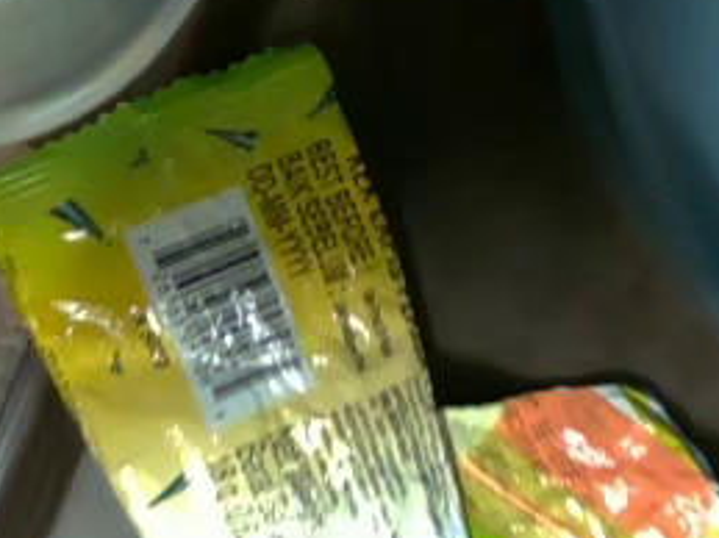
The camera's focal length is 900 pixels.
Query: Please estimate how far point [589, 458] lies from point [384, 6].
A. 8.6 cm B. 14.8 cm
Result: A.
Query: Please estimate how far point [553, 370] lies from point [1, 506].
A. 18.2 cm B. 10.0 cm
Result: B.
Query: Please estimate how far point [240, 300] lies from point [470, 70].
A. 2.8 cm B. 6.0 cm
Result: B.
Query: From where this photo was taken, how far away is point [470, 70]?
A. 15.7 cm B. 29.4 cm C. 4.4 cm D. 8.3 cm
Result: A.
Query: camera to point [1, 506] distance pls
A. 14.5 cm B. 8.5 cm
Result: A.
Query: Compare point [240, 300] with point [589, 458]: which one is closer to the camera?
A. point [589, 458] B. point [240, 300]
Result: B.
Query: the depth at point [509, 528]?
A. 16.3 cm B. 24.9 cm
Result: A.
